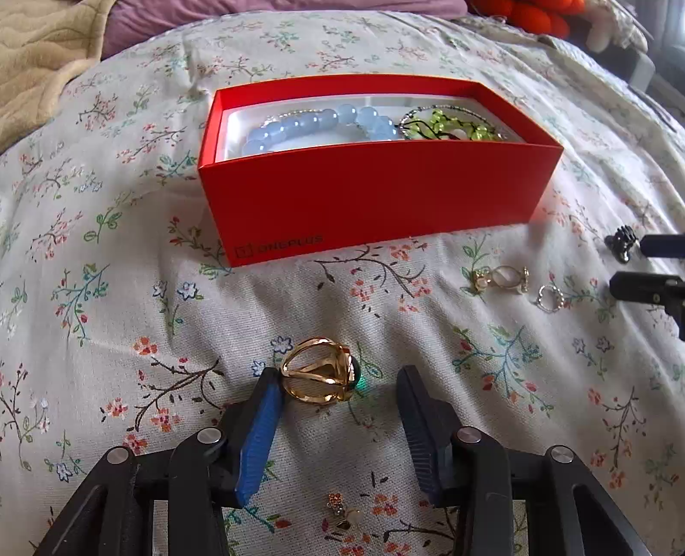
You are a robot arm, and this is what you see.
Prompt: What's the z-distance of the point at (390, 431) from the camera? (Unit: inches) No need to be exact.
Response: 4 inches

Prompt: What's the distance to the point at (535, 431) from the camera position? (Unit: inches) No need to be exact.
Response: 4 inches

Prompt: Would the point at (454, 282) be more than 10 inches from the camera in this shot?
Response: No

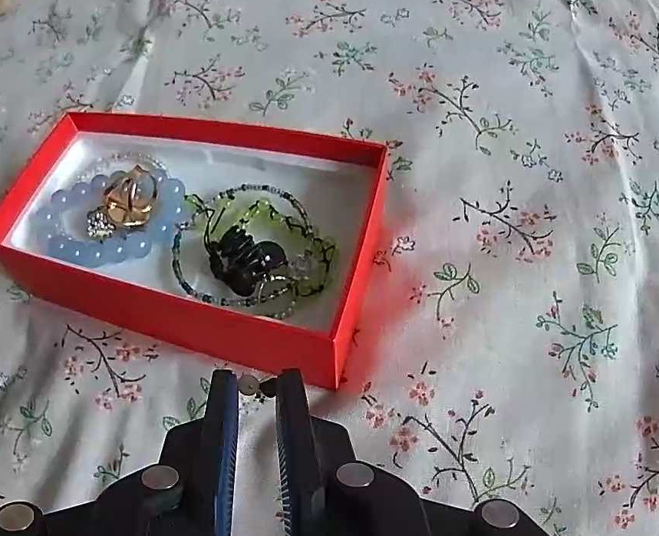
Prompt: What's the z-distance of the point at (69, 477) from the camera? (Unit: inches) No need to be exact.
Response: 7 inches

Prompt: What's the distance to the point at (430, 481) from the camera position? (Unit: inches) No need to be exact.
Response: 7 inches

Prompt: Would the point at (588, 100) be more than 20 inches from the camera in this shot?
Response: No

